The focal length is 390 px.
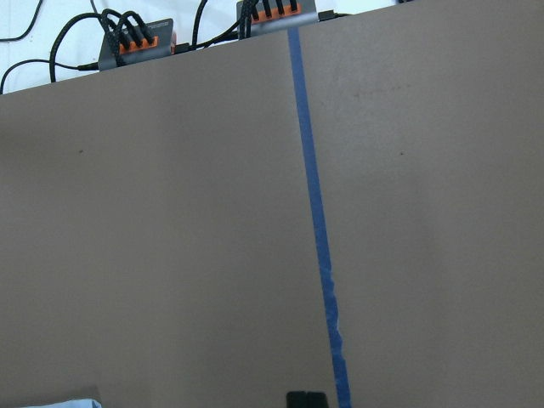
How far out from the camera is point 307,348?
31.2cm

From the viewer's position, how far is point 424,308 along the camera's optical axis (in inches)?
11.94

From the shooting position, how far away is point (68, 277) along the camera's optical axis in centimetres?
35.4

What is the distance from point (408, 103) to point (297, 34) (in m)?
0.120

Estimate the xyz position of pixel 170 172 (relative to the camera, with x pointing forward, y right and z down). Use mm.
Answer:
(358, -94, -28)

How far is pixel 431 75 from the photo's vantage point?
1.102 feet

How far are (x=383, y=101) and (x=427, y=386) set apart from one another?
0.230m

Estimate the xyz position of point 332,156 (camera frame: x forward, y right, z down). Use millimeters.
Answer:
(337, 51, -39)

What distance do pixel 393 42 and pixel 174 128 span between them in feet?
0.695

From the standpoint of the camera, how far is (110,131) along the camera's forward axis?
14.79 inches

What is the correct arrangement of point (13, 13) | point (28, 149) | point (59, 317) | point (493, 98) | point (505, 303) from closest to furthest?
point (505, 303) < point (493, 98) < point (59, 317) < point (28, 149) < point (13, 13)

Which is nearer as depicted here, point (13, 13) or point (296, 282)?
point (296, 282)

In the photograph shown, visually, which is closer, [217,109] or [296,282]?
[296,282]

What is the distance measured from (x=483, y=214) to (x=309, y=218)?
0.446 feet

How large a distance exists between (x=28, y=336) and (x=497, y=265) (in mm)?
400

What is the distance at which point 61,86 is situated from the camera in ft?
1.291

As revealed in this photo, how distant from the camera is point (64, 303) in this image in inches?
13.80

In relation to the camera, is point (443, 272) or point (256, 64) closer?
point (443, 272)

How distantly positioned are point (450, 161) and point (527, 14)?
146mm

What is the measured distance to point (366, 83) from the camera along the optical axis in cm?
34.4

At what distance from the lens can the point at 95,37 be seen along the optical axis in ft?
1.711

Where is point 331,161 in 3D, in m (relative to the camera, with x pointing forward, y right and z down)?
(0.336, 0.050, -0.036)

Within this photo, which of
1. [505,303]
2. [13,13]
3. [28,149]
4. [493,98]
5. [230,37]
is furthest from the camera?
[13,13]
